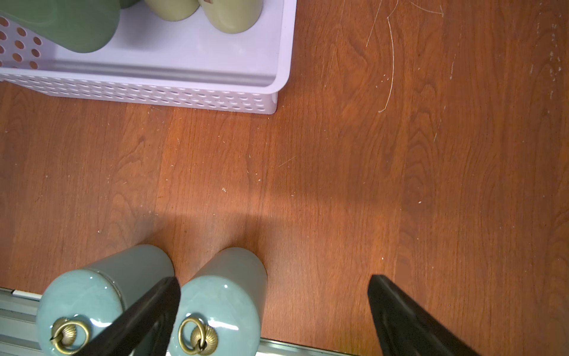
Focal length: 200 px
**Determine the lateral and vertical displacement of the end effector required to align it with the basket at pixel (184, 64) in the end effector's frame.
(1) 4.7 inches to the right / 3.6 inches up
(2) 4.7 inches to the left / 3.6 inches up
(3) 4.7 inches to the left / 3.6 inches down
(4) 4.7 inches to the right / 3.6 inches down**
2

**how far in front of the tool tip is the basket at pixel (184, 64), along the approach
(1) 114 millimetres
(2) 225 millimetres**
2

